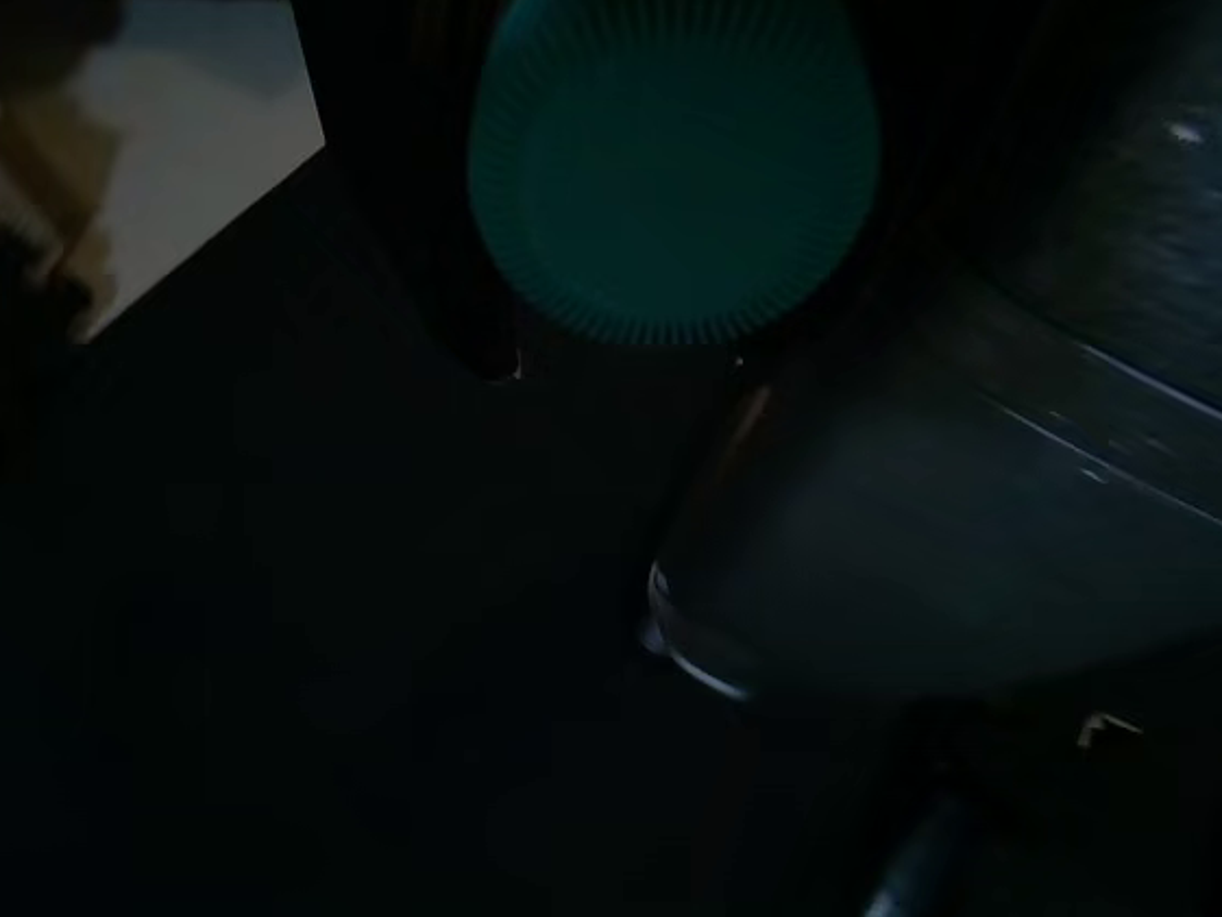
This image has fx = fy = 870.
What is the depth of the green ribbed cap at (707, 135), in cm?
7.3
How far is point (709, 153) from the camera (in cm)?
6.8
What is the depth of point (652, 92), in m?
0.064
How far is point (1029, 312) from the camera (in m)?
0.080
